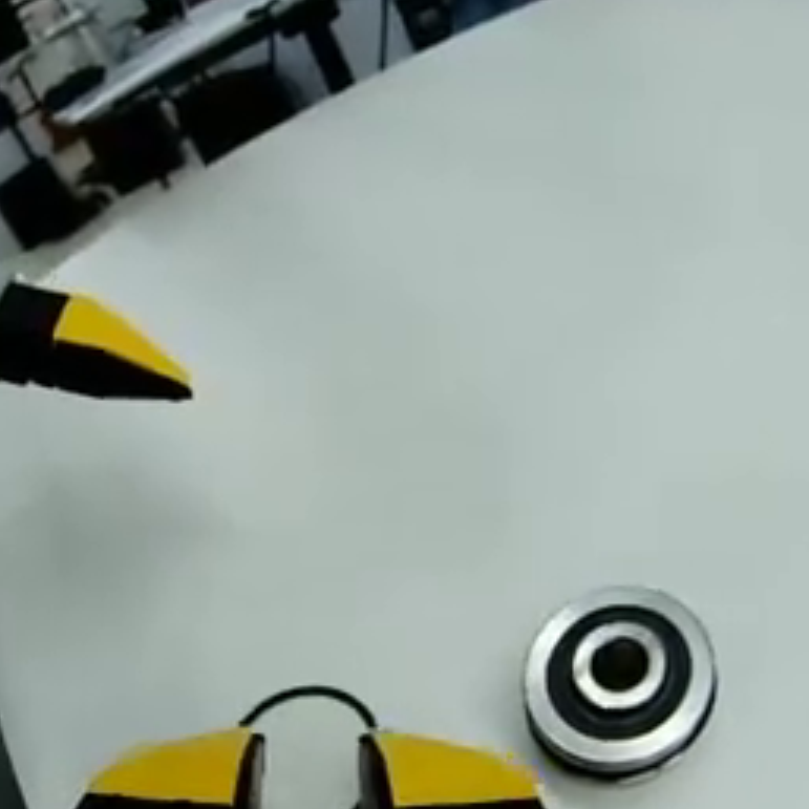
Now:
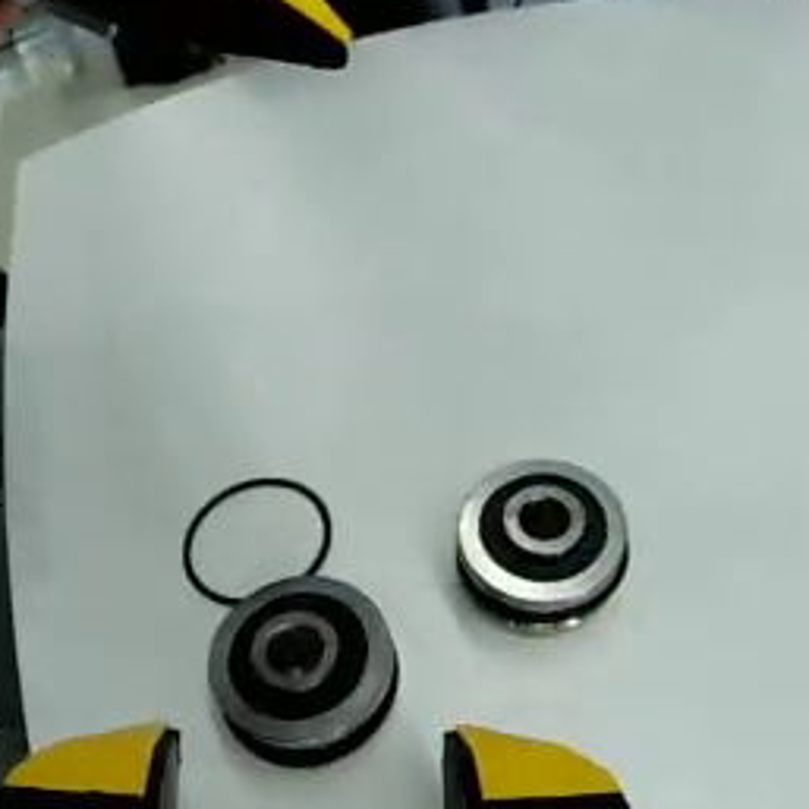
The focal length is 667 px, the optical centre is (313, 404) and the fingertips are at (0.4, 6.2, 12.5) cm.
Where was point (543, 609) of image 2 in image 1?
[640, 763]
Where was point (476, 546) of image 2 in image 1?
[551, 716]
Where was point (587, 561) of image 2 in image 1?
[677, 699]
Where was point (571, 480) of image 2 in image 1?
[633, 606]
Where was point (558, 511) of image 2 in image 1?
[632, 651]
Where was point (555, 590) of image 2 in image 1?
[650, 742]
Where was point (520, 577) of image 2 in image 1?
[609, 739]
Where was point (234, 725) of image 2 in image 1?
out of view
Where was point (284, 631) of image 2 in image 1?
out of view
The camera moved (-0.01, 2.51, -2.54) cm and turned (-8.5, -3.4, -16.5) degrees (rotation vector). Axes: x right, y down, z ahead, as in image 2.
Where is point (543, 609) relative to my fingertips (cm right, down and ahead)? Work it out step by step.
Match in image 1: (640, 763)
Lens distortion: too large to triangulate
Depth: about 14.0 cm
Right of the camera: about 5.2 cm
Down from the camera: about 4.7 cm
Offset = (right, down, depth) - fingertips = (5.2, 4.7, 14.0) - (0.4, 6.2, 12.5) = (4.8, -1.5, 1.5) cm
Would closing now pinch that exact spot? maybe
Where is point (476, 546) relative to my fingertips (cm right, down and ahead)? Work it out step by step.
Match in image 1: (551, 716)
Lens distortion: too large to triangulate
Depth: about 15.1 cm
Right of the camera = (x - centre x) * depth / focal length = (476 - 313) * 15.1 / 667 = 3.7 cm
Down from the camera = (y - centre y) * depth / focal length = (546 - 404) * 15.1 / 667 = 3.2 cm
Offset = (right, down, depth) - fingertips = (3.7, 3.2, 15.1) - (0.4, 6.2, 12.5) = (3.3, -3.0, 2.6) cm
Would closing now pinch that exact spot? no
